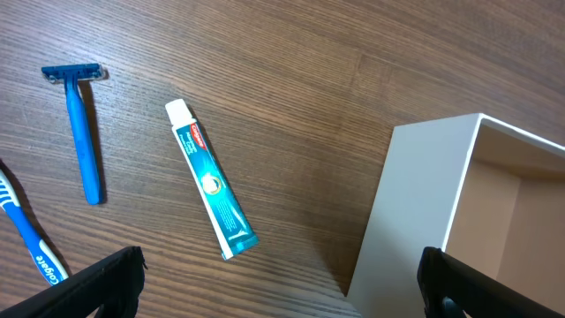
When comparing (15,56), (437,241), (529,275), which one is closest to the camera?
(437,241)

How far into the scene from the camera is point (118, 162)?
241 millimetres

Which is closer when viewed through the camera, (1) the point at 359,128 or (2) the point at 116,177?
(2) the point at 116,177

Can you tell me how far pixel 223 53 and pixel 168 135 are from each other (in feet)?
0.29

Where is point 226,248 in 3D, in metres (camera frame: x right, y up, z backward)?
(-0.051, -0.079, -0.256)

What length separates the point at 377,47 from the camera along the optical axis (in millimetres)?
293

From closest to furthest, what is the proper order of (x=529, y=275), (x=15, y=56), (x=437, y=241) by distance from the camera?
(x=437, y=241)
(x=15, y=56)
(x=529, y=275)

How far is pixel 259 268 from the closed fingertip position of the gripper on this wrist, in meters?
0.19

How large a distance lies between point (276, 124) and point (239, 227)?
0.10 metres

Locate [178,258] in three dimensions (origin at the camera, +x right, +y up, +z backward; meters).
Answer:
(-0.093, -0.087, -0.253)

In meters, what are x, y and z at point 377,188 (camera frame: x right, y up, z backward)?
(0.097, -0.029, -0.295)

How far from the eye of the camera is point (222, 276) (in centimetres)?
26.2

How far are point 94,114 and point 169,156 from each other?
2.69 inches

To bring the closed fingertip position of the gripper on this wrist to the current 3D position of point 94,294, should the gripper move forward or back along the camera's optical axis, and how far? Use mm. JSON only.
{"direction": "back", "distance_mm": 24}

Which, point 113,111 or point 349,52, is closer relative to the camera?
point 113,111

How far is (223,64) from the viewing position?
10.19 inches

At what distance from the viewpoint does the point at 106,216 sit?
0.24 metres

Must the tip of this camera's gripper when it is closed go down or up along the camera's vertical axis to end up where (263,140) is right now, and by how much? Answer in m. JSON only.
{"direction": "up", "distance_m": 0.052}

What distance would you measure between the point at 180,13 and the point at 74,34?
86 mm

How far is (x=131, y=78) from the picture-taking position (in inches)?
9.53

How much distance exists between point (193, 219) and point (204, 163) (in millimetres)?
55

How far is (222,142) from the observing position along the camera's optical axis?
26.0 cm

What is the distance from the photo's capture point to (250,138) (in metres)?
0.27

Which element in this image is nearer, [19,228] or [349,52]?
[19,228]

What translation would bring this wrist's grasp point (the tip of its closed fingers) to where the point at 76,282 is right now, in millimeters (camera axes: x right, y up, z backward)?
(-49, 4, 27)

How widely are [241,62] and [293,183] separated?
122mm

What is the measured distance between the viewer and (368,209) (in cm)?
29.4
